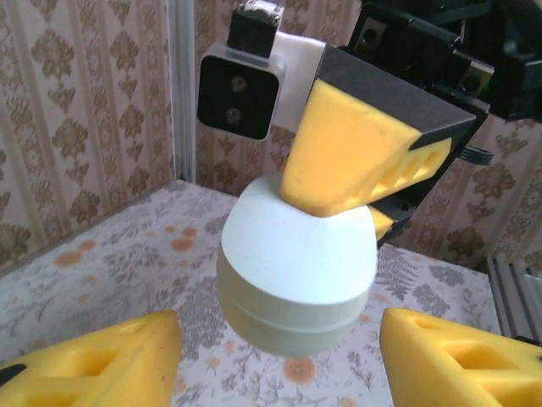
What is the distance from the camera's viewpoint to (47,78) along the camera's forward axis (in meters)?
0.509

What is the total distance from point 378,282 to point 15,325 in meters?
0.532

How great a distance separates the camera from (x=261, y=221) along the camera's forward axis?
0.277 ft

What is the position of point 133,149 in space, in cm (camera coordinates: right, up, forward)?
(-30.5, 11.8, 71.4)

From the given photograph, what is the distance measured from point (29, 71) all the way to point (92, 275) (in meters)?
0.318

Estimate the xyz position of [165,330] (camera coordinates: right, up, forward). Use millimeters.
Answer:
(-27, -31, 81)

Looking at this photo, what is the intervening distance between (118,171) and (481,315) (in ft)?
2.369

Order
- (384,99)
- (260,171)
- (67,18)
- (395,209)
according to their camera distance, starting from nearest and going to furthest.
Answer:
(384,99) < (395,209) < (67,18) < (260,171)

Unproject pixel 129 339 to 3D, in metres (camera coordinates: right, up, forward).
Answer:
(-0.032, -0.030, 0.072)

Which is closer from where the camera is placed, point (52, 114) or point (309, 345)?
point (309, 345)

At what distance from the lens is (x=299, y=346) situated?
7.6 centimetres

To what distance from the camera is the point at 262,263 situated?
75mm

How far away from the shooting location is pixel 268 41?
6.40 inches

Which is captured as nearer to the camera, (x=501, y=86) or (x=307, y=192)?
(x=307, y=192)

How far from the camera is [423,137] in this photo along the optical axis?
0.090 m

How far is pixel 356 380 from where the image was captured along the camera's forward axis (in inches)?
15.80

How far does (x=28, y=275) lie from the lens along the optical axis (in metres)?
0.495

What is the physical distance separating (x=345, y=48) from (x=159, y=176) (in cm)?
75.1

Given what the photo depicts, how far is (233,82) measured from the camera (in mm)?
164

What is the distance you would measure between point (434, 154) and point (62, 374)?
0.375 feet

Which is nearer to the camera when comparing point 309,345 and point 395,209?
point 309,345

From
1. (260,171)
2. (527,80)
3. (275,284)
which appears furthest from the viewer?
(260,171)

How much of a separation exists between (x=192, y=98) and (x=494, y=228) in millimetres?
705
